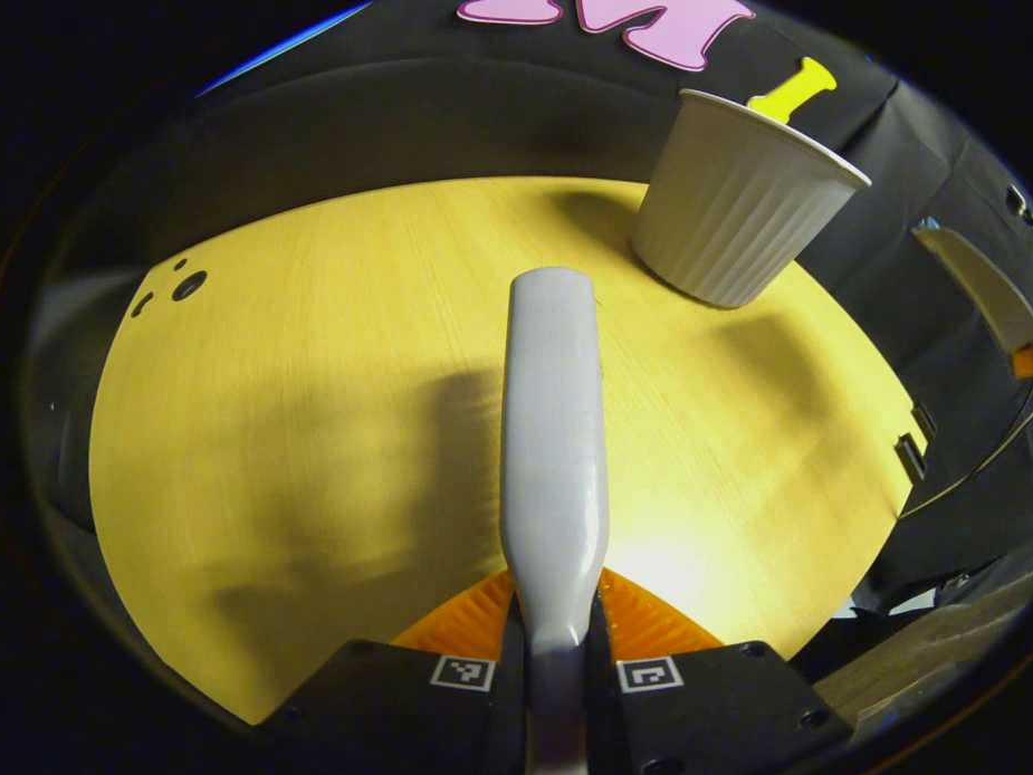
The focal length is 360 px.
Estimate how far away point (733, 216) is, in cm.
21.3
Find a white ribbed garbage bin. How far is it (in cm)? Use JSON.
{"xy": [739, 212], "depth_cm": 20.6}
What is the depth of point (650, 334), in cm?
26.3
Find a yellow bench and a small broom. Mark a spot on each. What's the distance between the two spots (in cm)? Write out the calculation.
Yellow bench: pixel (293, 390), depth ≈ 18.2 cm
Small broom: pixel (554, 424), depth ≈ 10.7 cm
Gap in the image plane ≈ 16.9 cm
Depth gap = 18.2 - 10.7 = 7.5 cm
Total distance = √(gap in the image plane² + depth gap²) = √(16.9² + 7.5²) = 18.5 cm
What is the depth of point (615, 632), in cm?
8.7
